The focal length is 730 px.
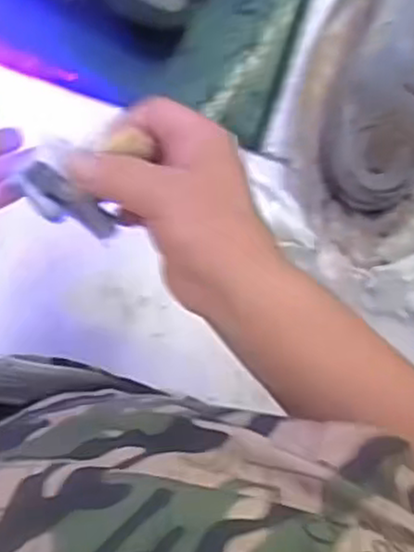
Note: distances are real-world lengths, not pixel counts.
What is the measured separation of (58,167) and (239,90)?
0.35 m

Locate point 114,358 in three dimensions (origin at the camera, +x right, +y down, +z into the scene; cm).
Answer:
(-8.3, 7.5, 65.0)

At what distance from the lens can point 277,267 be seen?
0.39m

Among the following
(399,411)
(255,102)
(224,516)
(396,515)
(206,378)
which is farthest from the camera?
(255,102)

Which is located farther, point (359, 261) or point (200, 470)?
point (359, 261)

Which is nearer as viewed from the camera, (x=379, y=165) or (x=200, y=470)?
(x=200, y=470)

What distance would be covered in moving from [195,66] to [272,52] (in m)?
0.07

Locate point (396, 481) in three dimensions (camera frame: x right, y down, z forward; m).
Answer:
(0.078, 0.086, 0.311)

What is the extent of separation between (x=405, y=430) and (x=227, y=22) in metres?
0.48

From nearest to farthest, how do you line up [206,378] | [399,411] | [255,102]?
[399,411]
[206,378]
[255,102]

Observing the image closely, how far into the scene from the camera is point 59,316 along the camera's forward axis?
0.64 m

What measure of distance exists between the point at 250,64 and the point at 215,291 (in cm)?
38.8

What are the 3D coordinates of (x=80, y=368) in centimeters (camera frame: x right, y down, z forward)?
(-9.8, 7.2, 55.7)

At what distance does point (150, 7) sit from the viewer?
0.62 m

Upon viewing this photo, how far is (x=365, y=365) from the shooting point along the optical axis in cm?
38.9

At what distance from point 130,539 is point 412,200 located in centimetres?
49.6

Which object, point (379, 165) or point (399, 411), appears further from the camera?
point (379, 165)

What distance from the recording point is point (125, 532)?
0.26 metres

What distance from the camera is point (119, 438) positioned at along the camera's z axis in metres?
0.34

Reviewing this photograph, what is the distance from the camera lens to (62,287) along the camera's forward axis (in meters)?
0.64

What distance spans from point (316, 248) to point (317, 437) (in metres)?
0.30

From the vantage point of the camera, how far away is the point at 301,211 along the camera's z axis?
654mm

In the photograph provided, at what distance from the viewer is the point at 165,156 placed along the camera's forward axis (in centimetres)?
41.5
